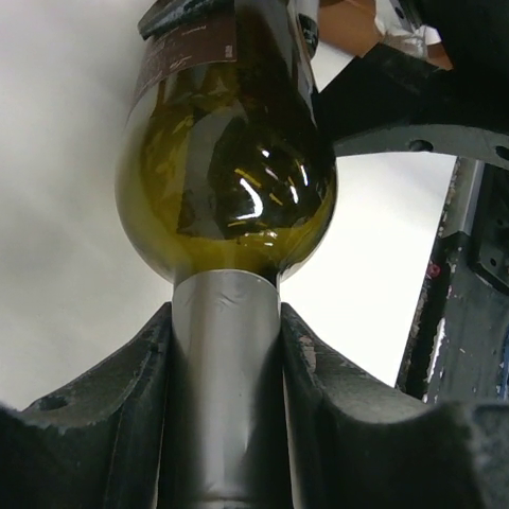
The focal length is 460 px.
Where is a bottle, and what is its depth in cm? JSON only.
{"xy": [228, 169], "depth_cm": 13.1}
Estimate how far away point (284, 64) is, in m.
0.156
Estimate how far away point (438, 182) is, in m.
0.355
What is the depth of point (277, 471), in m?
0.093
